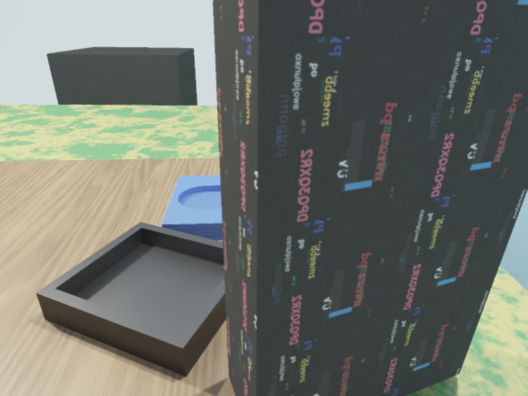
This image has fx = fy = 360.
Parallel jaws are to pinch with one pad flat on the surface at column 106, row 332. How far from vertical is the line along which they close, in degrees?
90 deg

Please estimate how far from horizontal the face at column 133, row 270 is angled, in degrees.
0 deg

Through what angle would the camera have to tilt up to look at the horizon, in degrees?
26 deg

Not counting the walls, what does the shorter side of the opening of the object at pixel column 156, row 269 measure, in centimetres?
7.8 cm

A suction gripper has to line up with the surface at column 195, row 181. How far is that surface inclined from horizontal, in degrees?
0 deg

